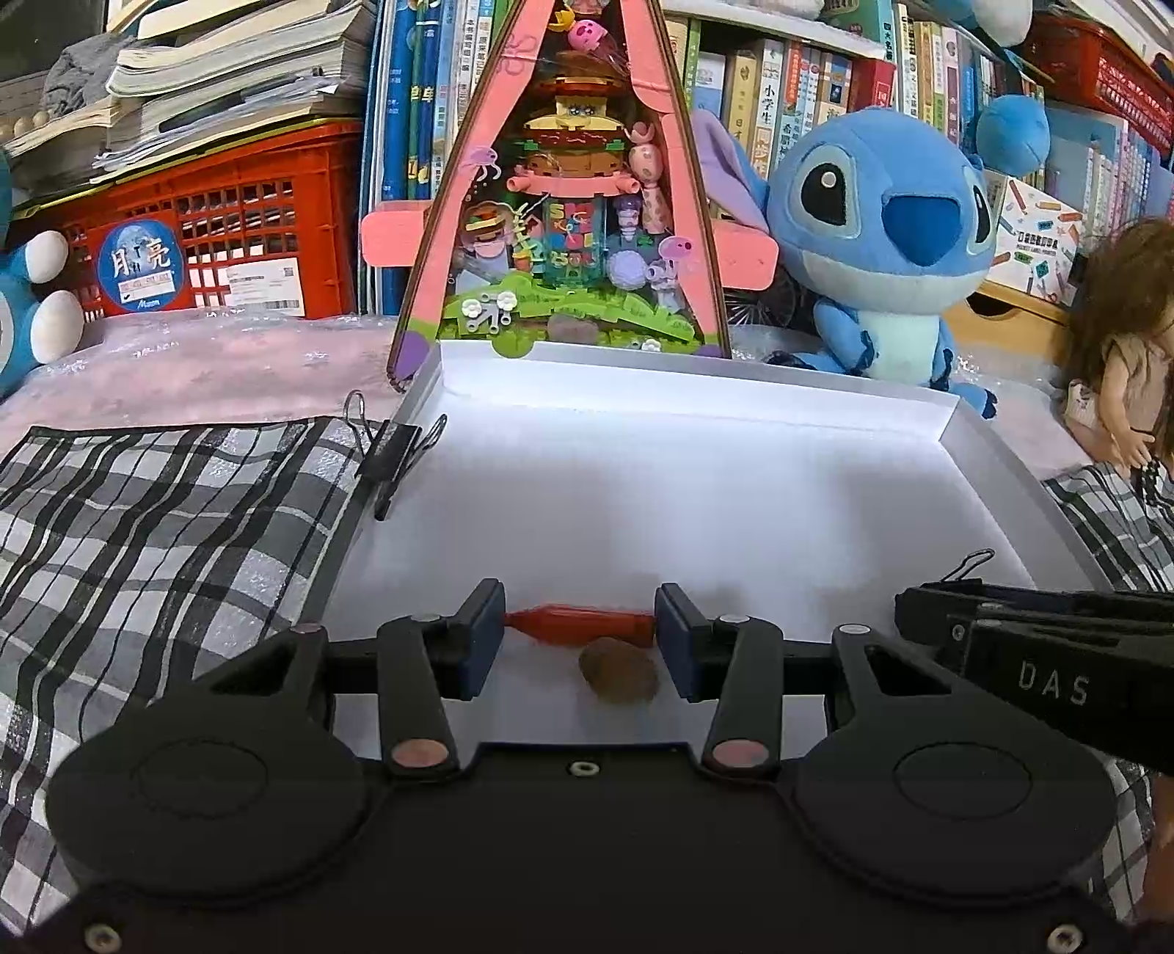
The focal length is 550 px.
Q: What's the minimum gripper opening that fits around the little brown stone? Report lengths in mm. A rough figure will do.
A: 22 mm.
Q: Range to the red plastic crate?
[A] 898 mm [B] 513 mm [C] 168 mm [D] 294 mm
A: D
Q: In terms of depth, which comes first from the camera: the checked black-and-white cloth or the little brown stone?
[A] the checked black-and-white cloth [B] the little brown stone
A: B
Q: What distance is the pink triangle toy house from the camera at?
[A] 391 mm [B] 156 mm [C] 247 mm
A: C
